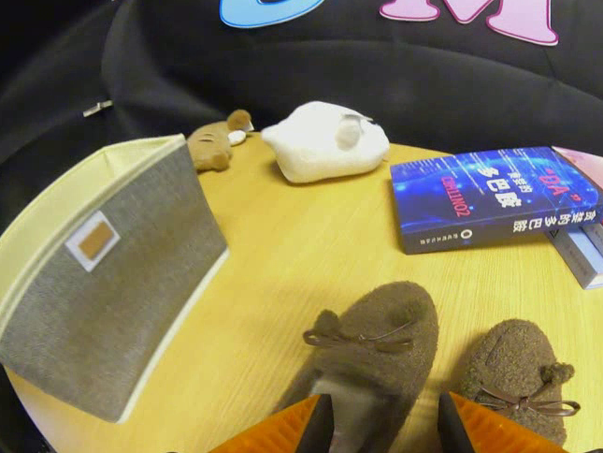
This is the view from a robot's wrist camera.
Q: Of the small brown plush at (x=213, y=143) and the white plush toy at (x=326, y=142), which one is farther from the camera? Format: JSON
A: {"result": "small brown plush"}
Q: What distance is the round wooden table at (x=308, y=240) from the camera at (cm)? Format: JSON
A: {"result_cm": 39.0}
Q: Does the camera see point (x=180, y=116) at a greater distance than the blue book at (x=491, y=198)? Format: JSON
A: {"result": true}
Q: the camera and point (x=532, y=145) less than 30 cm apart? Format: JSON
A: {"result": false}
